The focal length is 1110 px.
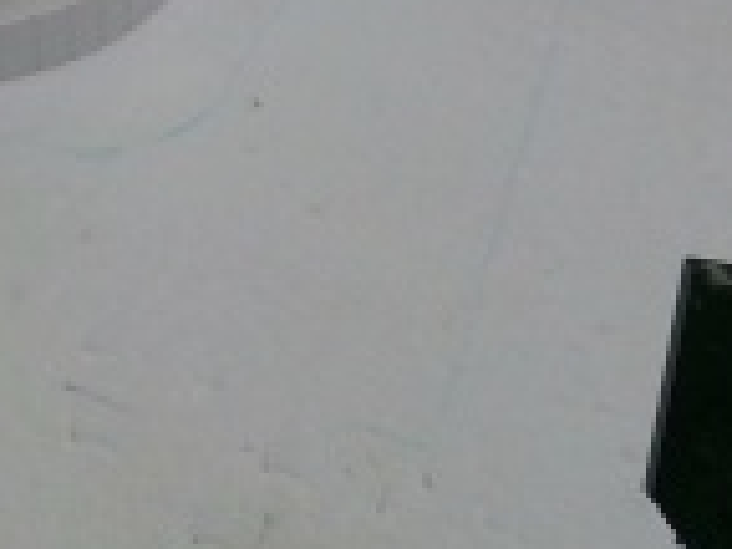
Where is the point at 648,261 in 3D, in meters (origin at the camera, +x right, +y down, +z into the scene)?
(0.058, -0.002, 0.247)

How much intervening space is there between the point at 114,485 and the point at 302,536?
3.2cm

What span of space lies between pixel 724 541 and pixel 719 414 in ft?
0.038

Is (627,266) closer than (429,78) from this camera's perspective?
Yes

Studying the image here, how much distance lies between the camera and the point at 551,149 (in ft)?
0.896

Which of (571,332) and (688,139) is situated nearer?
(571,332)

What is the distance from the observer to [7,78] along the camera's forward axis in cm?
26.2

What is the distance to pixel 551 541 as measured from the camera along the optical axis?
186 millimetres

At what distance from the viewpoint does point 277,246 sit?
23.1cm

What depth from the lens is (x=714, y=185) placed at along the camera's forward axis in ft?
0.891

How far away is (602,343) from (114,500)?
0.102m

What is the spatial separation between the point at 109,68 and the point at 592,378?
138 millimetres

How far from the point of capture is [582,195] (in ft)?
0.856

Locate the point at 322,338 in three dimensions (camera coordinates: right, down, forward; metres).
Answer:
(-0.009, 0.012, 0.213)

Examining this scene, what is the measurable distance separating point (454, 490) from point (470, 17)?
16.3 centimetres

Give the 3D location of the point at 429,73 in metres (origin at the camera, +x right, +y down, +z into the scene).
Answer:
(0.014, -0.050, 0.290)

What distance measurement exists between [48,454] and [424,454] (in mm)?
65

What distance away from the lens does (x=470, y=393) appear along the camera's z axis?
209 mm

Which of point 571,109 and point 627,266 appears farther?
point 571,109

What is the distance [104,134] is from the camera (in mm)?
251

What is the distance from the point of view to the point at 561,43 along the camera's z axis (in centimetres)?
31.1
